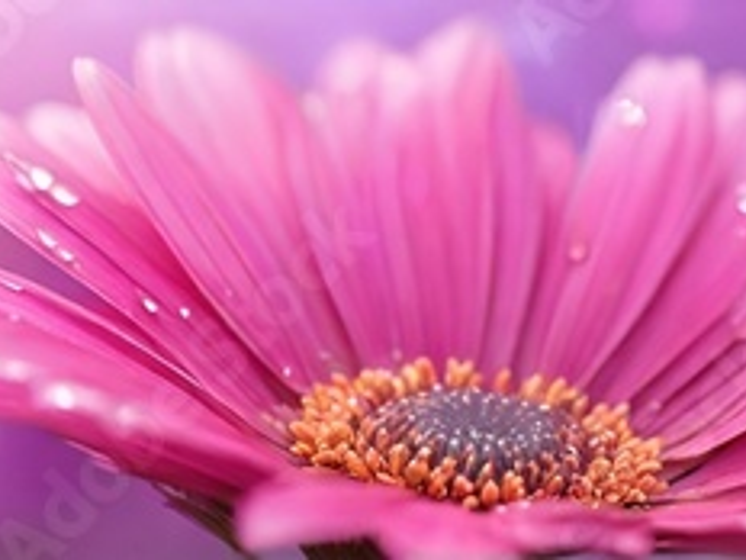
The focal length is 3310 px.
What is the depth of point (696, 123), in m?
0.191
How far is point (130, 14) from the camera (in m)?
0.187
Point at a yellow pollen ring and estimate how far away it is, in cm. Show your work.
Position in the image: (467, 455)
Opposite edges: (291, 423), (660, 465)
Size in pixels = sqrt((660 - 291)**2 + (465 - 423)**2) = 371 px
Physical size ~ 2.0 cm
Distance = focal length * physical size / size in pixels = 3310 * 2.0 / 371 = 17.8 cm
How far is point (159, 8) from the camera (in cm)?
18.7
